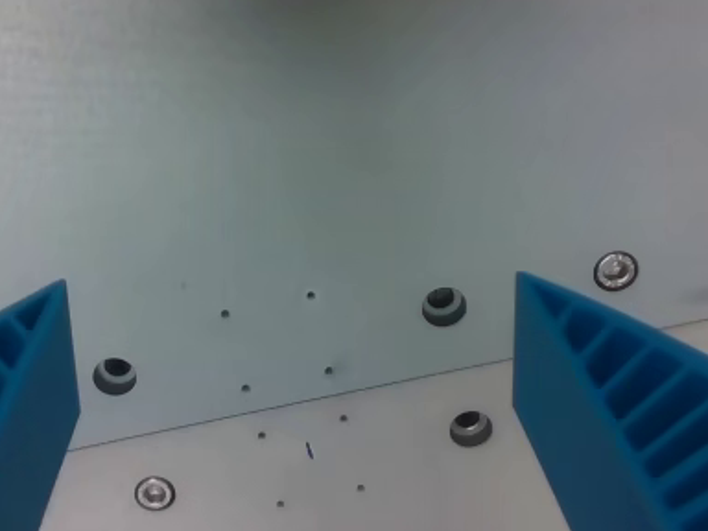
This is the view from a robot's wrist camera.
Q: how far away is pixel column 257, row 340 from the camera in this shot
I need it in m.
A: 0.474 m
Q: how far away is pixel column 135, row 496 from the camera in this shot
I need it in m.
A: 0.505 m
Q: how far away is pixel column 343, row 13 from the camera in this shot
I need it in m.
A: 0.415 m
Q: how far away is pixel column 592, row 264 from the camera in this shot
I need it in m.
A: 0.471 m
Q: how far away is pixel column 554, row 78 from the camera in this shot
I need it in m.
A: 0.433 m
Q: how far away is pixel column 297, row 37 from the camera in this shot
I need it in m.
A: 0.417 m
